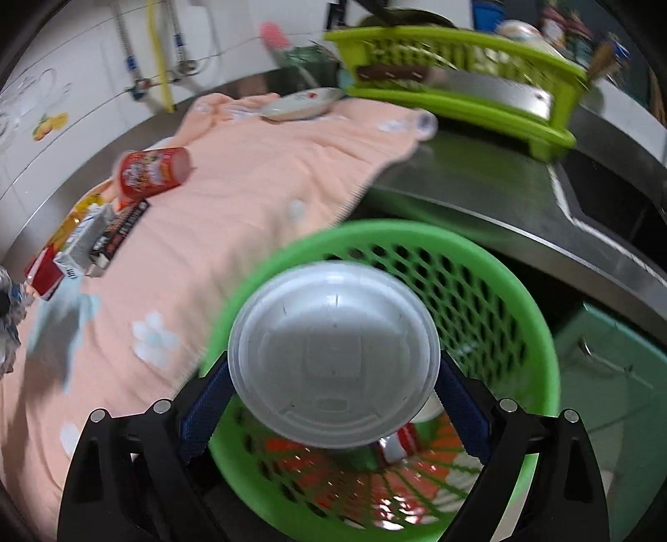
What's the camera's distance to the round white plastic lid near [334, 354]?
10.2 centimetres from the camera.
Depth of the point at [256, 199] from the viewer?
Maybe 23.2 centimetres.
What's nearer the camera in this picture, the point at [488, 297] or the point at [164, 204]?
The point at [488, 297], I think.
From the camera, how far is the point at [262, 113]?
About 44.2 centimetres from the camera.
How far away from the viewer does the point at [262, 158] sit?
About 29.2 centimetres.
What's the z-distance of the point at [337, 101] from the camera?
Its depth is about 40.4 centimetres.
